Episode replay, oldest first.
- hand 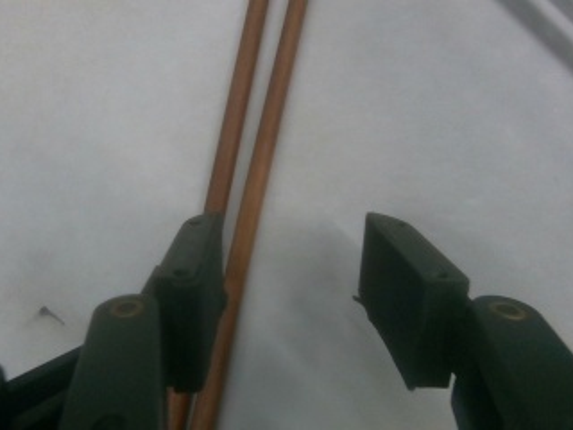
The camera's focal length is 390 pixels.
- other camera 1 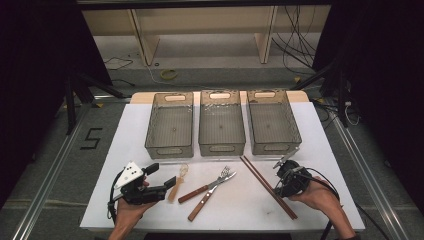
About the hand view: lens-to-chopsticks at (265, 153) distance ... 4.9 in.
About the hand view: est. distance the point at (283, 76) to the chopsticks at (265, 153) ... 1.0 in.
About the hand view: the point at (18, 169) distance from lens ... 4.7 in.
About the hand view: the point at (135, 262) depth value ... 4.8 in.
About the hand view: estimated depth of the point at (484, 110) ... 5.2 in.
